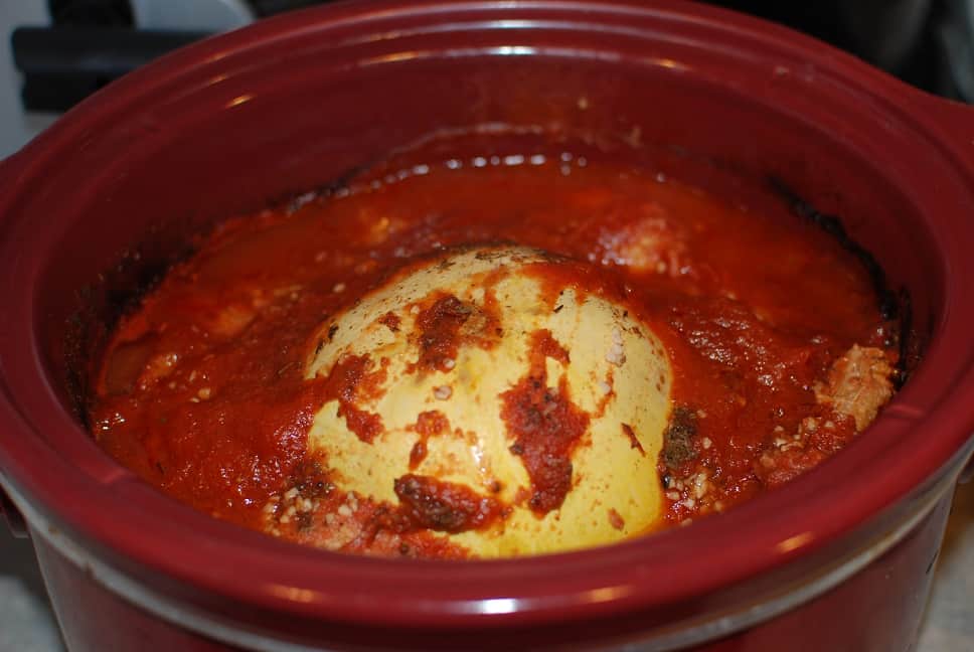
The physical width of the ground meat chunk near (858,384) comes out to 2.1 centimetres.
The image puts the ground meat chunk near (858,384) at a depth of 53.9 centimetres.
